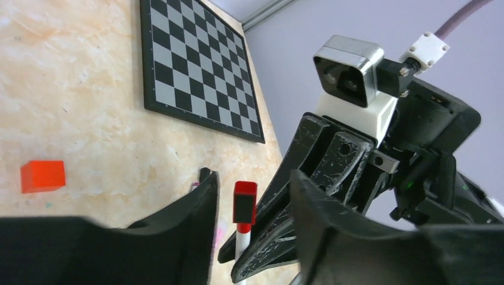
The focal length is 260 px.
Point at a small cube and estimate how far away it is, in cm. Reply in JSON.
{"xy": [43, 172], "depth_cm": 22.8}
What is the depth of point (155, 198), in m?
0.344
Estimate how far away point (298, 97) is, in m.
0.757
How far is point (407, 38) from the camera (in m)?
0.618
